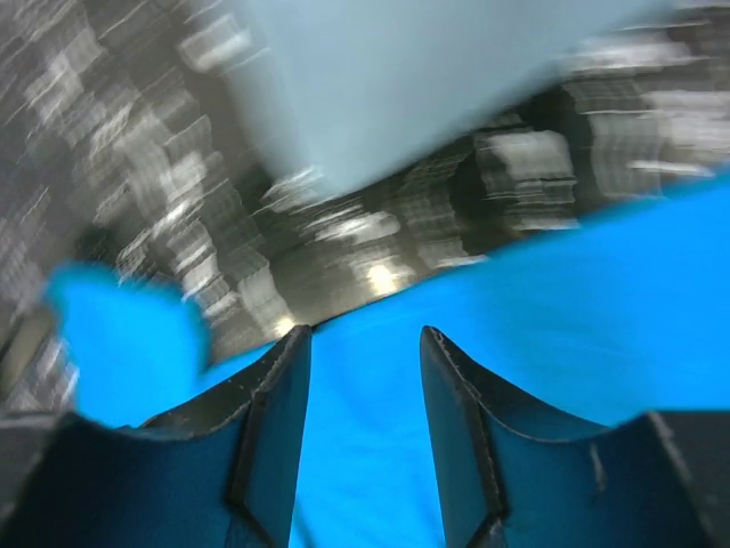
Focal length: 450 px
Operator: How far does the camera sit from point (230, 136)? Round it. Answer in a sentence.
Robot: Relative to the camera, point (230, 136) sits at a depth of 28 centimeters.
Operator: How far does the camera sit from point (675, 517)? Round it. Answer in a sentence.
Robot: Relative to the camera, point (675, 517) sits at a depth of 3 centimeters.
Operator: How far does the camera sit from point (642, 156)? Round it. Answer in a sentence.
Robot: Relative to the camera, point (642, 156) sits at a depth of 21 centimeters.
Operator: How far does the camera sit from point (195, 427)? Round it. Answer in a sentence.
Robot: Relative to the camera, point (195, 427) sits at a depth of 7 centimeters.
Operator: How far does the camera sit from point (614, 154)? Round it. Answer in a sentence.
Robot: Relative to the camera, point (614, 154) sits at a depth of 22 centimeters.
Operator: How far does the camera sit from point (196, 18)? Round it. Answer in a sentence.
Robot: Relative to the camera, point (196, 18) sits at a depth of 26 centimeters.
